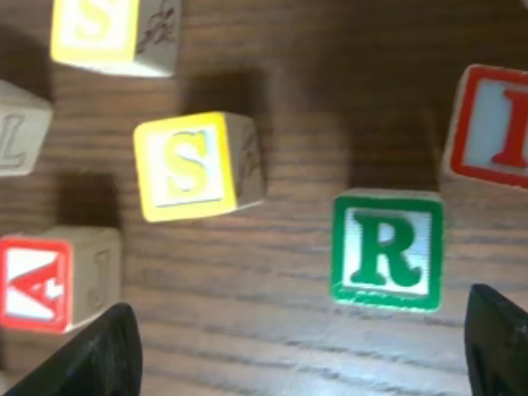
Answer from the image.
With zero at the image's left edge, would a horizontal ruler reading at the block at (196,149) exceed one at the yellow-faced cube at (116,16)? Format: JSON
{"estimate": "yes"}
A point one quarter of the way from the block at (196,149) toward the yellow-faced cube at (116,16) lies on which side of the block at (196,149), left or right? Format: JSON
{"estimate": "left"}
